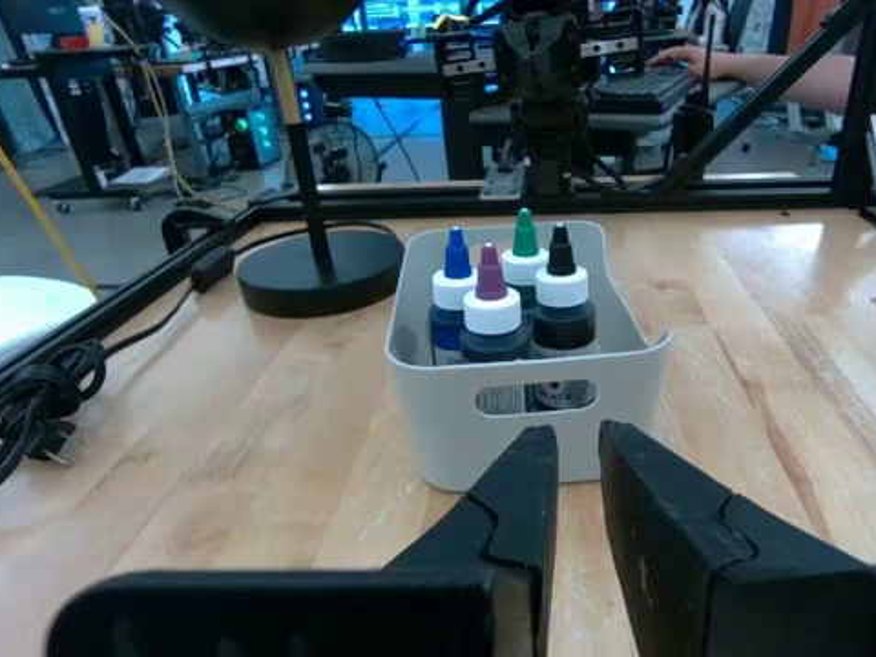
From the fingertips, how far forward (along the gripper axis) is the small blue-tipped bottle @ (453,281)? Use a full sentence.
The remaining forward travel before the fingers are even with the small blue-tipped bottle @ (453,281) is 196 millimeters.
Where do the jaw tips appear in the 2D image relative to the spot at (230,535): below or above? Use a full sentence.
The jaw tips appear above the spot at (230,535) in the 2D image.
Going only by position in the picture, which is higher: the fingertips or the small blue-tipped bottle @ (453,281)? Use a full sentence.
In the picture, the small blue-tipped bottle @ (453,281) appears higher than the fingertips.
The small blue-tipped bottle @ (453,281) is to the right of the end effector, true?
No.
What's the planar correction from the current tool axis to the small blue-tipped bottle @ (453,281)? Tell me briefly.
It's 43 millimeters left and 23 millimeters down.
